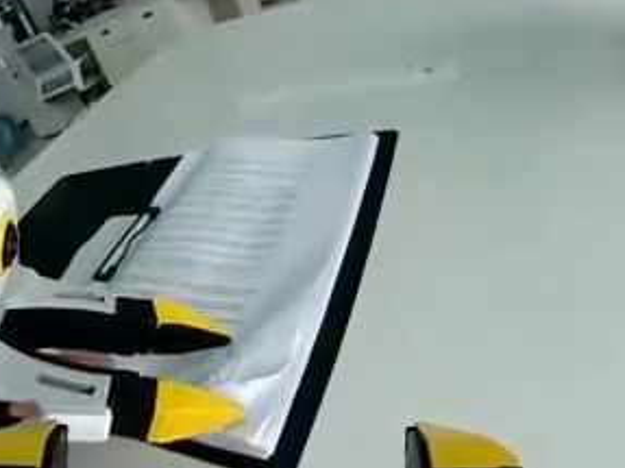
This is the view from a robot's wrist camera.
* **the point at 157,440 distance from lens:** 18.0 cm
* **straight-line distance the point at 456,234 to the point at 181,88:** 60.6 cm
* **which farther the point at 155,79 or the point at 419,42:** the point at 155,79
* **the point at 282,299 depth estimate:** 28.3 cm
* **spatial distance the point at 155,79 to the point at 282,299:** 74.1 cm
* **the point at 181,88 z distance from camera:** 74.8 cm
